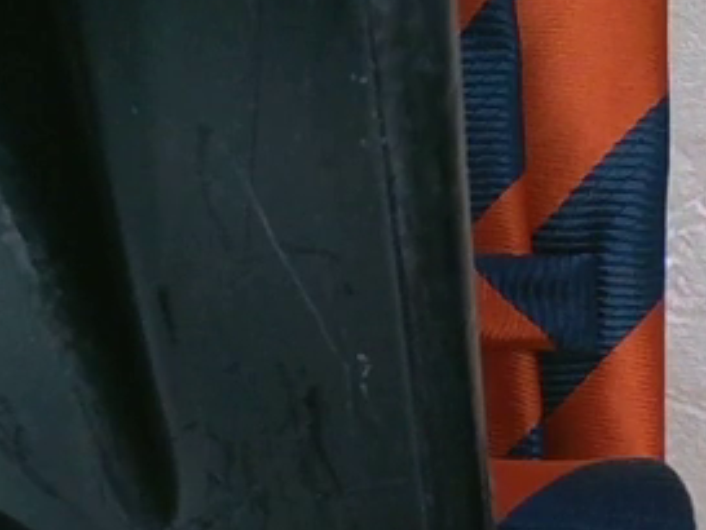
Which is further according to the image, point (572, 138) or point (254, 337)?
point (572, 138)

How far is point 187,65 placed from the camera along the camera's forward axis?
0.06m

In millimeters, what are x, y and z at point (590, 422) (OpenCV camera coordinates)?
(32, 21, 147)

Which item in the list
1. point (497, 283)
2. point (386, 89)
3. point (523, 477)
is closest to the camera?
point (386, 89)

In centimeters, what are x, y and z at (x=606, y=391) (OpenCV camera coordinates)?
(3.4, 1.7, 14.7)

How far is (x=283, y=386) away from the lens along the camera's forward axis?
2.89 inches

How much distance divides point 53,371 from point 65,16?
0.88 inches

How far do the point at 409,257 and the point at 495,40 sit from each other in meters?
0.10

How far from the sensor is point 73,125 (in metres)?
0.07

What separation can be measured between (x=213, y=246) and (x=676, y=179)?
98 mm

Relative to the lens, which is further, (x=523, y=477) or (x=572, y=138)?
(x=572, y=138)

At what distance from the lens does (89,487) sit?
78 mm

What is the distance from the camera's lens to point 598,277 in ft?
0.49

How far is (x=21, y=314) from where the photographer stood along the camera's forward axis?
0.07 meters

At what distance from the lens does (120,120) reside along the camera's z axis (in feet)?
0.21

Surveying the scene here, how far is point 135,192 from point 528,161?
9.6 cm

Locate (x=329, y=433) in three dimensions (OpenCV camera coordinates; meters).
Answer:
(-0.001, 0.011, 0.075)

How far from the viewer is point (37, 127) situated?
65 millimetres

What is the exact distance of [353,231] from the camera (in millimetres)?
66

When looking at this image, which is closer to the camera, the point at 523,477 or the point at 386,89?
the point at 386,89

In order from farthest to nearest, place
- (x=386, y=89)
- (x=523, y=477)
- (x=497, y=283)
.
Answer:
(x=497, y=283), (x=523, y=477), (x=386, y=89)
